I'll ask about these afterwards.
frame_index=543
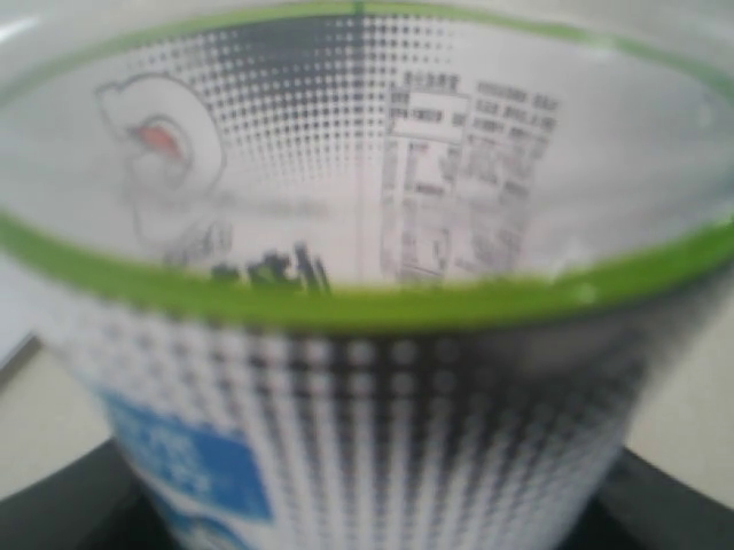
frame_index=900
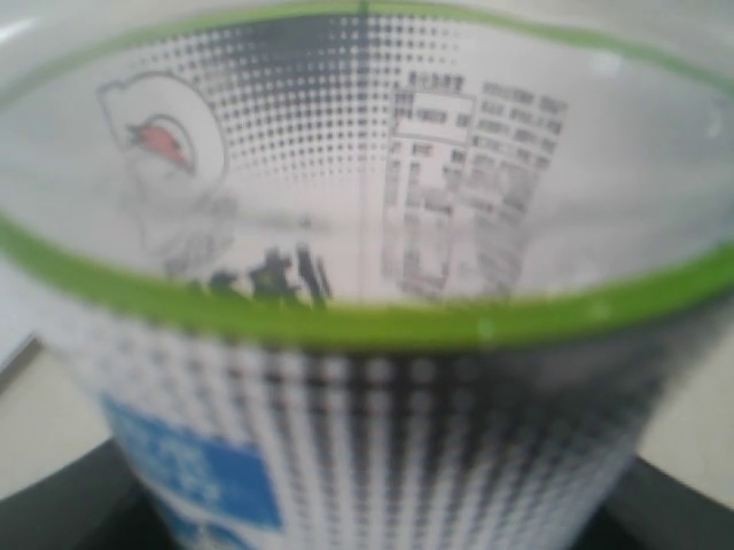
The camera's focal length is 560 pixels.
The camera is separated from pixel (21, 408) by 20 cm.
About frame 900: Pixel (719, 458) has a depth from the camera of 17 cm.
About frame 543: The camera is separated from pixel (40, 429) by 19 cm.
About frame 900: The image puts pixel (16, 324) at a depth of 24 cm.
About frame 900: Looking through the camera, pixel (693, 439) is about 17 cm away.
